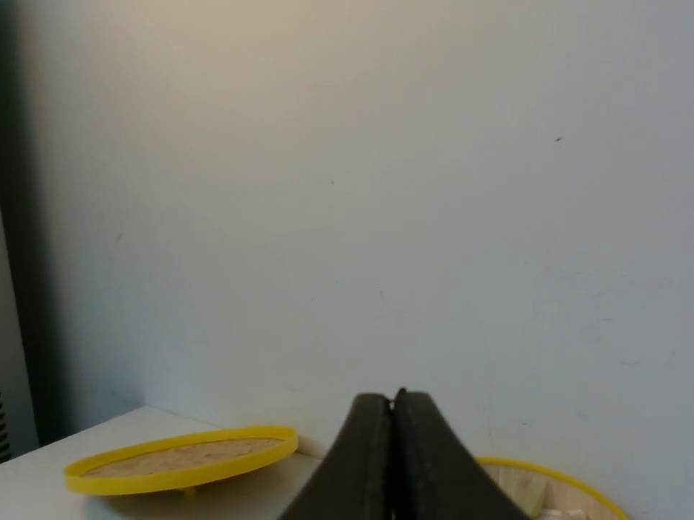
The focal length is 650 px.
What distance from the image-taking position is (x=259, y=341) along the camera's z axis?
0.89 metres

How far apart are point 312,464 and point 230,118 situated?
452mm

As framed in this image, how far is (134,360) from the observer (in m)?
1.07

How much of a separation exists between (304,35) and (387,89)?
4.91 inches

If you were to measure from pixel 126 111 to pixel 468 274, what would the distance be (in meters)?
0.56

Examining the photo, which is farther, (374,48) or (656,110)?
(374,48)

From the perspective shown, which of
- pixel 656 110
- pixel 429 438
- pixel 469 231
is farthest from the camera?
pixel 469 231

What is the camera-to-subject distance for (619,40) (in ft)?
1.81

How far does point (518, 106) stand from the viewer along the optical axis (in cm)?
61.4

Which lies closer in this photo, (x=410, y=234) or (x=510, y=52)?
(x=510, y=52)

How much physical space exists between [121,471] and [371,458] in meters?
0.80

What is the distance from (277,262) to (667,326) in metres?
0.46

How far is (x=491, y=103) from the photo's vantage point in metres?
0.63

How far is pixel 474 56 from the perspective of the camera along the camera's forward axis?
63.0cm

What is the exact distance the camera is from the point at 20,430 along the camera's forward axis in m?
1.14

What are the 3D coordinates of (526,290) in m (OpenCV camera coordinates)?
(0.179, 0.031, 0.647)

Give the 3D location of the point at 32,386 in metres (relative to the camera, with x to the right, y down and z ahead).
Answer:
(-0.603, 0.244, 1.284)

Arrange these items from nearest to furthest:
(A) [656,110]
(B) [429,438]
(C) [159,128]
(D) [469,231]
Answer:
(B) [429,438], (A) [656,110], (D) [469,231], (C) [159,128]

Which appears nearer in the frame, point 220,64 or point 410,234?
point 410,234

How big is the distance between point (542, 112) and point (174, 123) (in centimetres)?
50.8

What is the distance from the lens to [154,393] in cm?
105.9

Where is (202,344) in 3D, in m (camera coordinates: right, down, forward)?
(-0.211, 0.124, 0.963)

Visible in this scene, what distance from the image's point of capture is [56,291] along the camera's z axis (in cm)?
116.3
